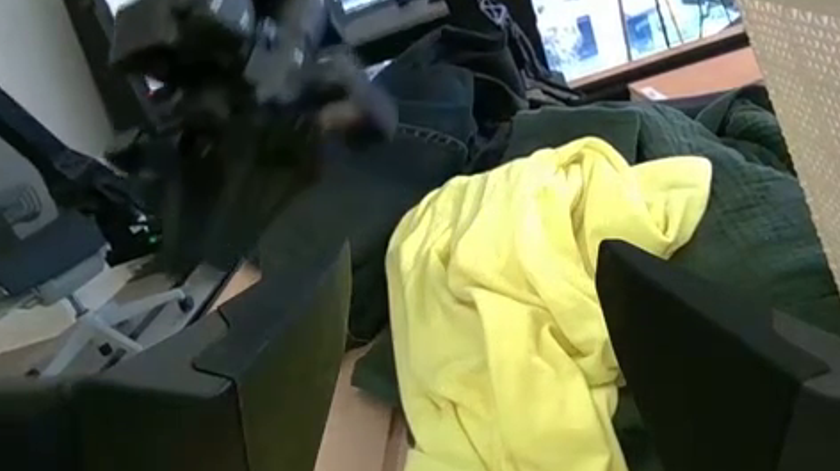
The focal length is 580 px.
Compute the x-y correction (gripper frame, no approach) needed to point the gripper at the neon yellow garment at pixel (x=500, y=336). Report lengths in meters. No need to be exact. right 0.02 / down 0.12
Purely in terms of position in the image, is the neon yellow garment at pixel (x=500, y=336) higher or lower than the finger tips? lower
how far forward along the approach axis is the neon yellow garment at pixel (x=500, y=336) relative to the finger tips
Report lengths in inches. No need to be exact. 5
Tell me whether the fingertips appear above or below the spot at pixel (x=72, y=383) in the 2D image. above
